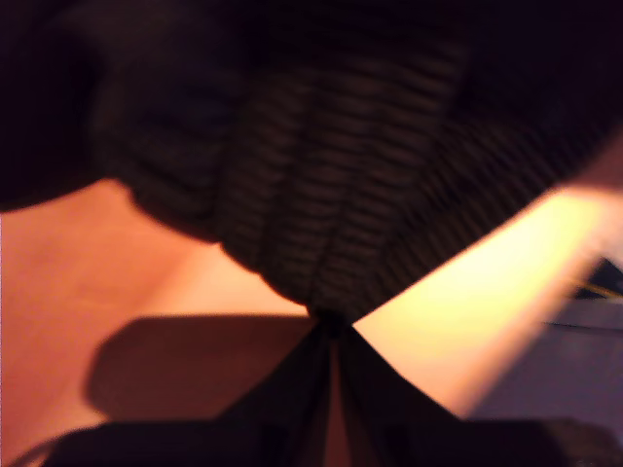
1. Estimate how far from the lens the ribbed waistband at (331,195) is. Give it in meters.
I'd say 0.138 meters.
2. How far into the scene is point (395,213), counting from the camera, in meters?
That's 0.140 meters.
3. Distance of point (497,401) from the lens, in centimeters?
Around 14.1 centimeters.
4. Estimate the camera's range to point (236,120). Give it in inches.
5.5 inches or so.
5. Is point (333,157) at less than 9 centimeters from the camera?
no
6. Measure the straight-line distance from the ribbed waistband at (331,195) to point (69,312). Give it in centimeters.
Best guess: 9.6 centimeters.
